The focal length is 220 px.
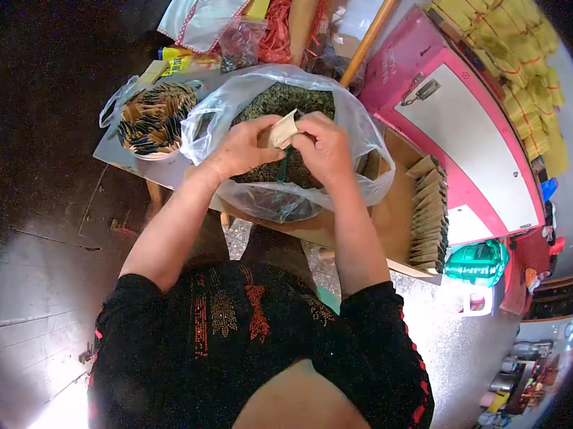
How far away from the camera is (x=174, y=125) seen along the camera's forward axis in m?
0.321

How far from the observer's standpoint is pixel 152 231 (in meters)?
0.242

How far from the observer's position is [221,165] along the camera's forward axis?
0.272 m

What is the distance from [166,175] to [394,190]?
1.921 ft

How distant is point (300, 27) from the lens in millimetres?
453

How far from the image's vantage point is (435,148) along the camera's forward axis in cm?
69.7

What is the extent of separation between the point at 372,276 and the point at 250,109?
14.70 inches

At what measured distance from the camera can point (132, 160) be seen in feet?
1.258

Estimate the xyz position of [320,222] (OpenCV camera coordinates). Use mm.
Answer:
(70, 16, 453)

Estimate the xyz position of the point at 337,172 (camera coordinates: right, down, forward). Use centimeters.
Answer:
(6.7, -5.5, 28.1)

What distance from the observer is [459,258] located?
1.354m

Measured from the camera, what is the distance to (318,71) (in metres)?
0.771

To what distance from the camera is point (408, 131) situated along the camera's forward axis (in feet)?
2.130

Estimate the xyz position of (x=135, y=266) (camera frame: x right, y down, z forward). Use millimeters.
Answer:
(-189, 67, 224)
